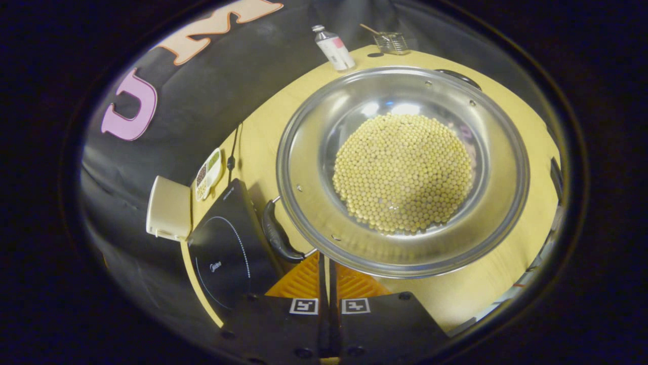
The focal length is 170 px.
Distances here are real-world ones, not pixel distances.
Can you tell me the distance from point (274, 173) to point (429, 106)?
29.1cm

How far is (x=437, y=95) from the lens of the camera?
5.85 inches

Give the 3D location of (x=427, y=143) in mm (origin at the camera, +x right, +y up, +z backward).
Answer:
(133, 63, -172)

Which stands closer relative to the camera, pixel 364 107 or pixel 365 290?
pixel 365 290

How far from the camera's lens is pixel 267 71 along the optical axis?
356 mm

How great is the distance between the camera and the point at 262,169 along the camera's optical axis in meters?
0.314

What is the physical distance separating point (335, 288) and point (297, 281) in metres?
0.027

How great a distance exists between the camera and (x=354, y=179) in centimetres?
20.3

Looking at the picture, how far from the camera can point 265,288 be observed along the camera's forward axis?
5.81 inches

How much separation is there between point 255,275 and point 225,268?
0.072 m

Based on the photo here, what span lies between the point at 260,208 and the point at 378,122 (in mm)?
253

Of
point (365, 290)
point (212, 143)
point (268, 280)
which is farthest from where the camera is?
point (212, 143)

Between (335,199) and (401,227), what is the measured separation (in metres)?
0.089

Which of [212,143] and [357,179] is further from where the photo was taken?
[212,143]

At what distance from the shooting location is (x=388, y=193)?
0.179 metres

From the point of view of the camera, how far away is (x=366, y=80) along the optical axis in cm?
17.7

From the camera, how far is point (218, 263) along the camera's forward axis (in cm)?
19.4

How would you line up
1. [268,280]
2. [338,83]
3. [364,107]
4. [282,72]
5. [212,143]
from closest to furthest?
[268,280]
[338,83]
[364,107]
[282,72]
[212,143]

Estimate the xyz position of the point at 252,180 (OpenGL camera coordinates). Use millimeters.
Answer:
(-152, 13, -316)

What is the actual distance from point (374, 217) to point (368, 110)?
17.2 centimetres

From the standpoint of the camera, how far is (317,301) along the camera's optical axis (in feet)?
0.213

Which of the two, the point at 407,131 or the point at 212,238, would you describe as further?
the point at 212,238

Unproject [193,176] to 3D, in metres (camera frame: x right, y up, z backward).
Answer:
(-0.508, 0.045, -0.470)
